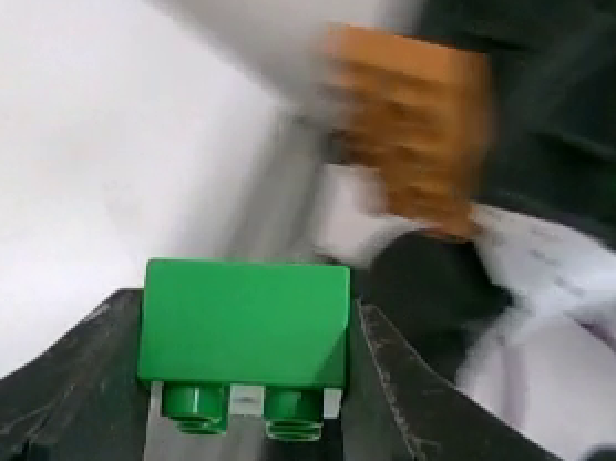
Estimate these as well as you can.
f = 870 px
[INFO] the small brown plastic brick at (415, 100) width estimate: 0.034 meters
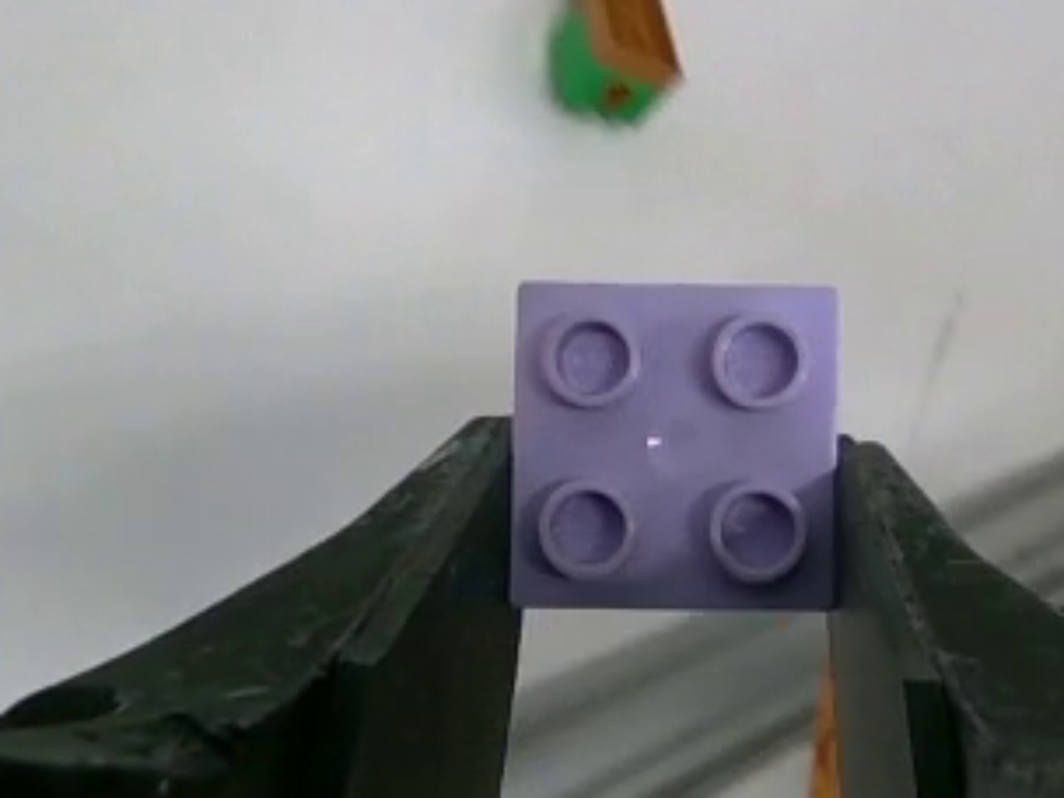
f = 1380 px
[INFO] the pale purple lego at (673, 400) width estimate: 0.032 meters
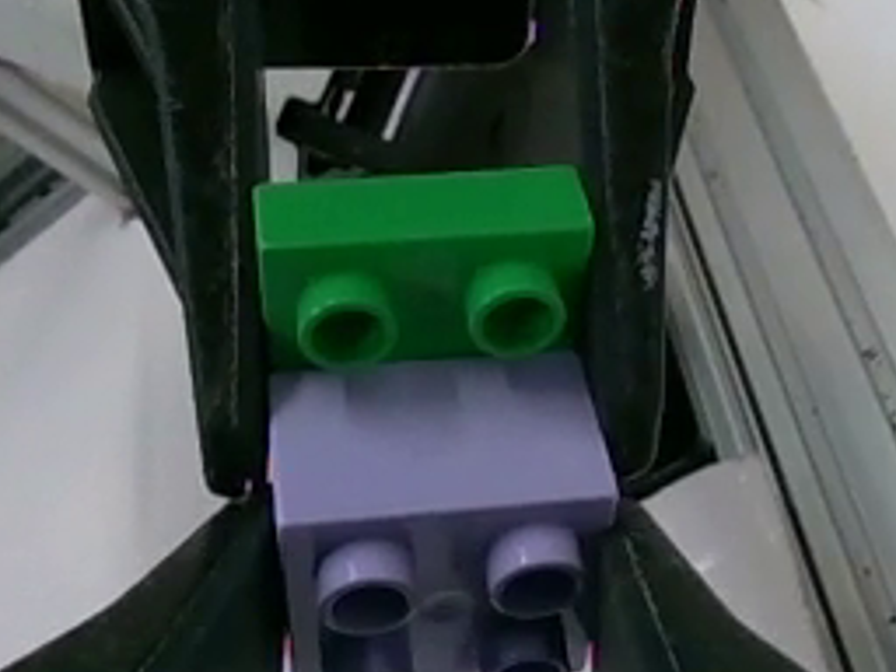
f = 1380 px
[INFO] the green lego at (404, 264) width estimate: 0.018 meters
